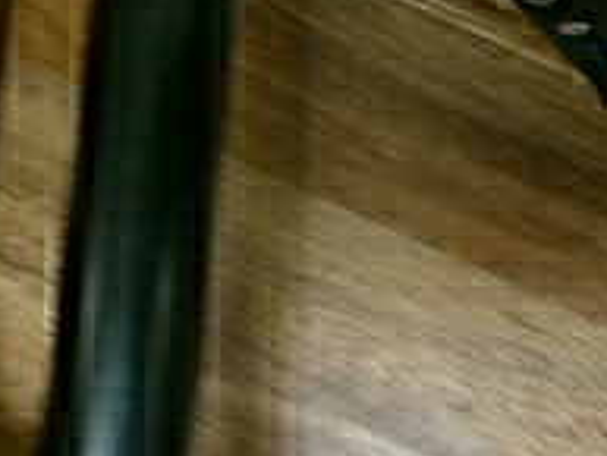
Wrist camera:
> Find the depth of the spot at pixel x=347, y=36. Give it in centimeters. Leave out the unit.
23.0
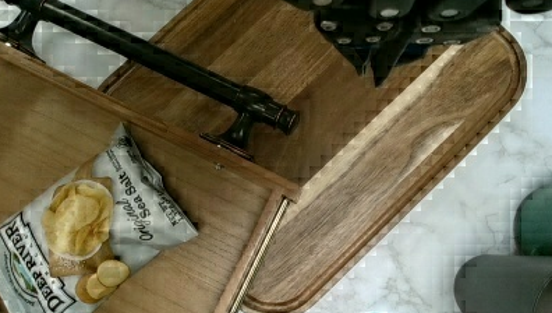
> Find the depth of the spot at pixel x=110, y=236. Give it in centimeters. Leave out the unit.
37.6
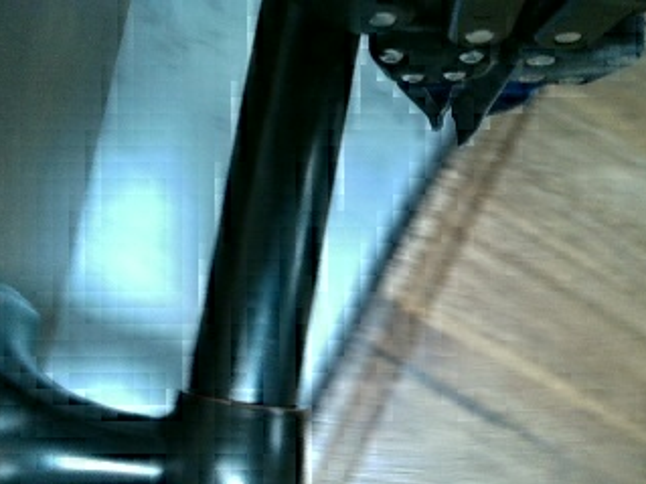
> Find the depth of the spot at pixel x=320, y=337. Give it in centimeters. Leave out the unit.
18.9
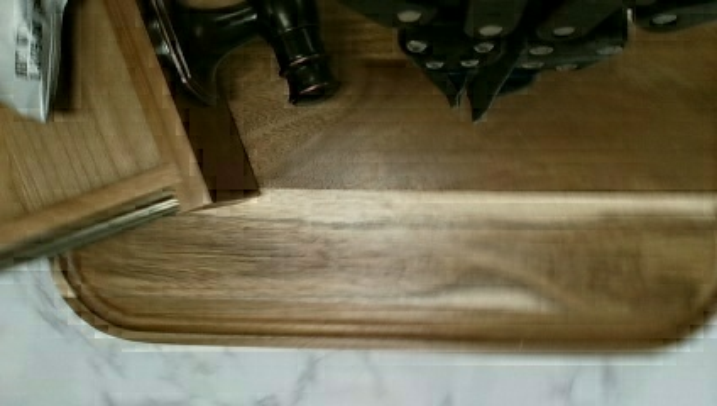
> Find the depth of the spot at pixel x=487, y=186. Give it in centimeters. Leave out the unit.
29.8
